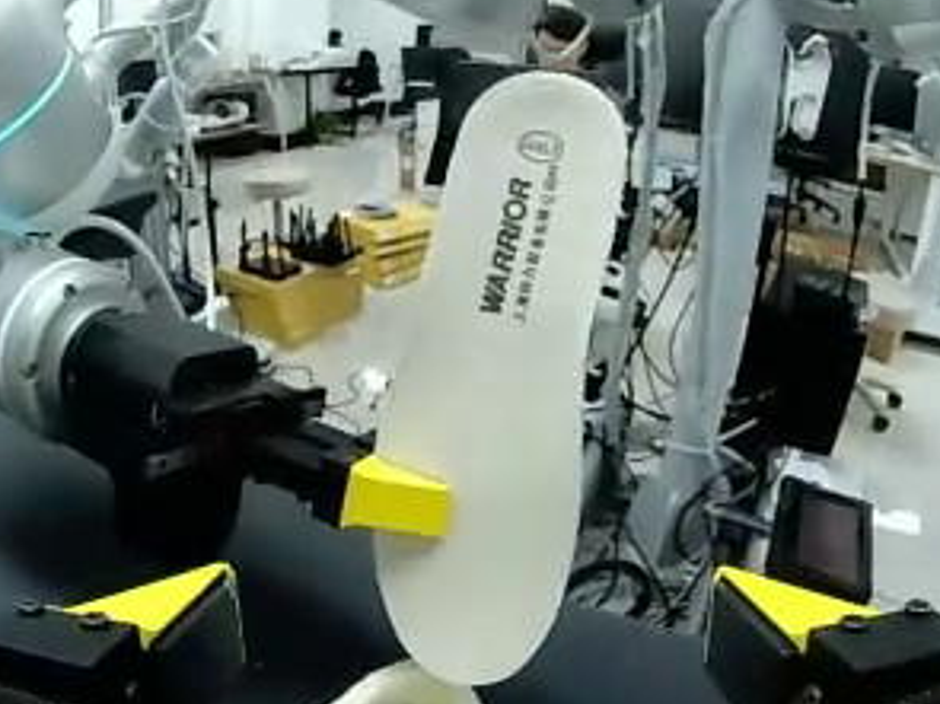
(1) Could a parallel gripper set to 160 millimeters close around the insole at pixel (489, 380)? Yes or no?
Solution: yes
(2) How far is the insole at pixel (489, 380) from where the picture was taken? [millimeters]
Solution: 244 millimeters
